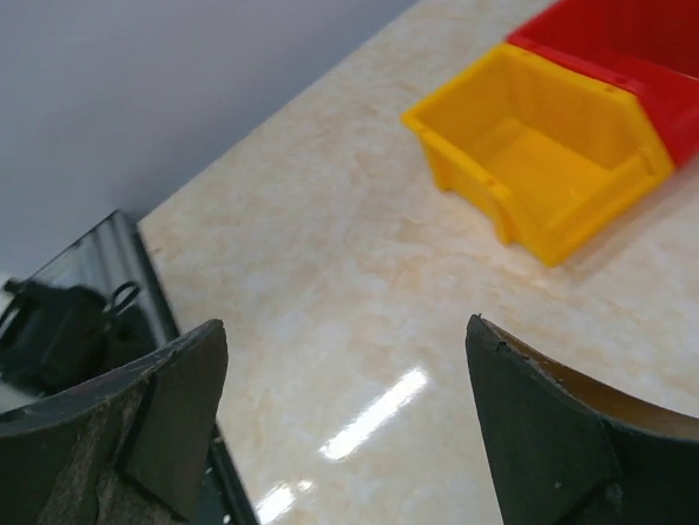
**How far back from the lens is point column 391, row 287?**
Approximately 41 cm.

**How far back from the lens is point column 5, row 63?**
Approximately 53 cm.

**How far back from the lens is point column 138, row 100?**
Approximately 61 cm.

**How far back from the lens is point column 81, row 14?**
Approximately 54 cm.

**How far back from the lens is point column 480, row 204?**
Approximately 40 cm.

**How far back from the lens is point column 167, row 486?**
Approximately 10 cm.

